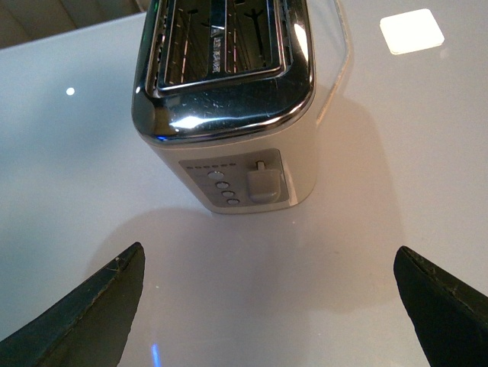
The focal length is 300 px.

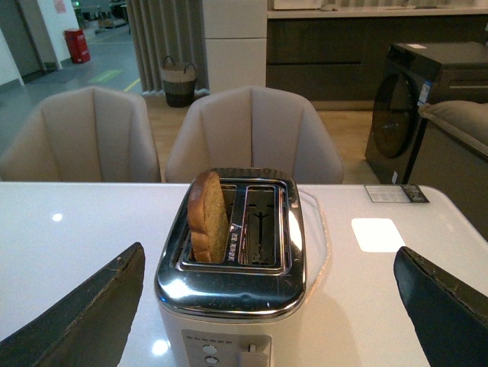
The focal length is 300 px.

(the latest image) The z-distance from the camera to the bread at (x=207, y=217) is 0.328 m.
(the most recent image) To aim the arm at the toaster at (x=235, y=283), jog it 0.016 m to the left and 0.147 m down.
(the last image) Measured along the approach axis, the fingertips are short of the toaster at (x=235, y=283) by 0.122 m.
